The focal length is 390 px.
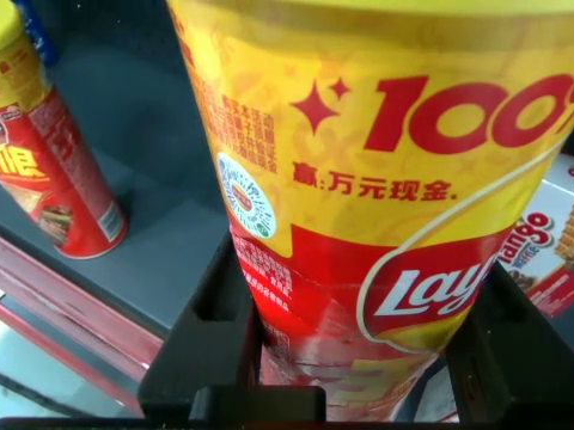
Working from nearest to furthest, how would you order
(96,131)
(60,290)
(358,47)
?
(358,47), (60,290), (96,131)

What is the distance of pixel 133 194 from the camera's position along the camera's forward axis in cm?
42.4

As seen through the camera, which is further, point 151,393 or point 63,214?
point 63,214

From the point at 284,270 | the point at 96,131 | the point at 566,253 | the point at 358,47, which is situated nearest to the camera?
the point at 358,47

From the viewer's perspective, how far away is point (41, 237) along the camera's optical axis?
394mm

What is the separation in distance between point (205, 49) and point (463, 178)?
0.036m

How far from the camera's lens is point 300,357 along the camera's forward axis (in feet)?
0.285

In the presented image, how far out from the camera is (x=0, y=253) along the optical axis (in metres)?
0.385

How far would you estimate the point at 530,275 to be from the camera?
1.065ft

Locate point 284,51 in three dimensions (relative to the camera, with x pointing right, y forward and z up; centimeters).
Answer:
(0.0, 4.2, 1.7)

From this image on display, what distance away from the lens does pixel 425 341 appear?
79mm

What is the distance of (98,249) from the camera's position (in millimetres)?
369

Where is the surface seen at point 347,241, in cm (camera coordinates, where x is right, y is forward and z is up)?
(0.9, 5.7, -0.4)

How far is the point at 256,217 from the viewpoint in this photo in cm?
6.2

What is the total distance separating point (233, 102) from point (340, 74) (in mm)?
15

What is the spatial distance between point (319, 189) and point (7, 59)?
23.9 cm

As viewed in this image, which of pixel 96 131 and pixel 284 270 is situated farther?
pixel 96 131

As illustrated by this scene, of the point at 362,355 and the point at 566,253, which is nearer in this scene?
the point at 362,355

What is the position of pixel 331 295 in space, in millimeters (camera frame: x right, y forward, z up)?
(8, 67, -14)

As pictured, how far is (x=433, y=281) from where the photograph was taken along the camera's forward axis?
0.063m

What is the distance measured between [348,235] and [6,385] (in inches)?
56.39

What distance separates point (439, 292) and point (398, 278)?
1.0cm
